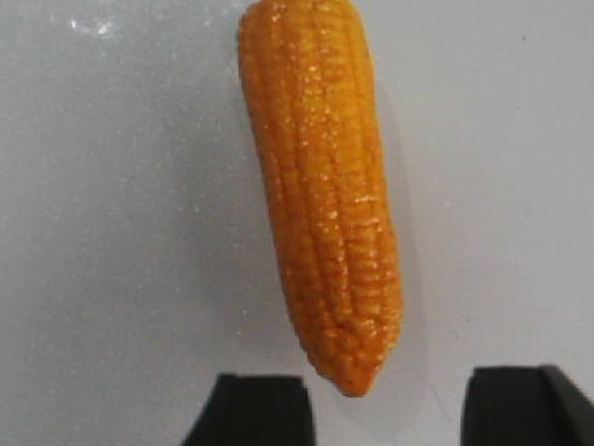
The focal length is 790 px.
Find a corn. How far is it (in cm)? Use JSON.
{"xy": [305, 60], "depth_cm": 24.8}
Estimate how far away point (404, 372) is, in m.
0.28
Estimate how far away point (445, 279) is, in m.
0.28
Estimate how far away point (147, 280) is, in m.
0.28
